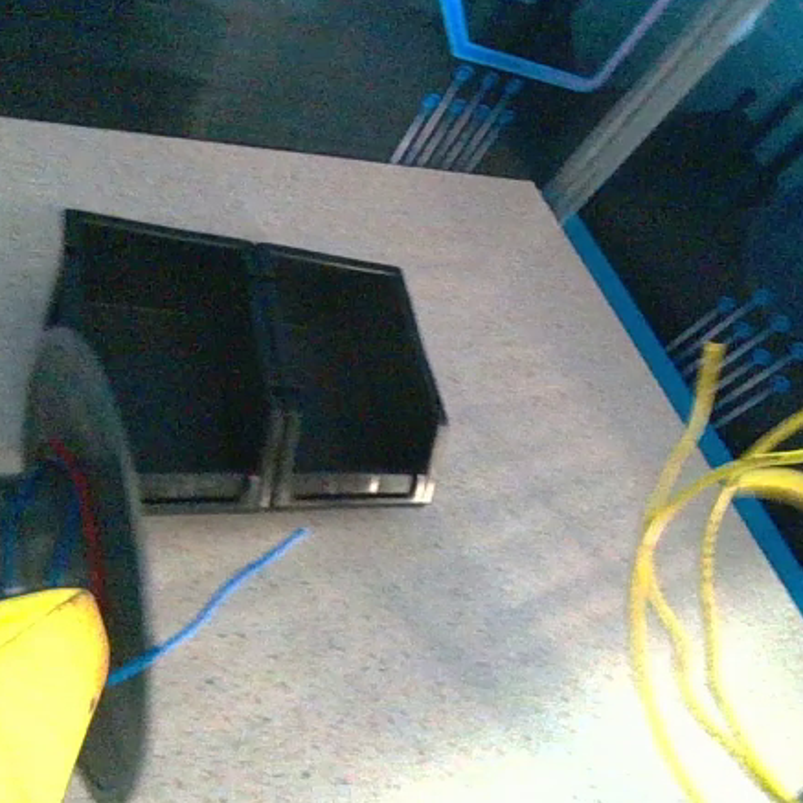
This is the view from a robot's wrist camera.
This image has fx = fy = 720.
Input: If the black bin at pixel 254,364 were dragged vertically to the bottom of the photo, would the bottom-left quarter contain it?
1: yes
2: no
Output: 1: yes
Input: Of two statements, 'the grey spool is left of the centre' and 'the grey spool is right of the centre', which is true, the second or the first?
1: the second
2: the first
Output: 2: the first
